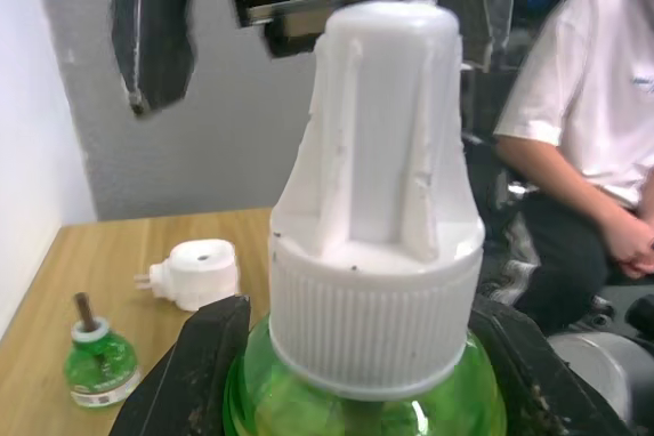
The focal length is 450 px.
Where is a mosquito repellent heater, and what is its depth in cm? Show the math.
Location: (195, 271)
Opposite edges: (152, 291), (235, 257)
Apparent span = √((235 - 152)² + (291 - 257)²) = 90 px
Physical span ≈ 7.5 cm
Distance from the camera = focal length × physical span / apparent span = 450 × 7.5 / 90 = 37.5 cm
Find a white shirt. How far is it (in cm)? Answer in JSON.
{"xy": [598, 109], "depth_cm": 88.3}
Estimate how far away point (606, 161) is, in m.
0.90
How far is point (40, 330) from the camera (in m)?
0.35
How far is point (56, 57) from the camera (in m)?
0.57
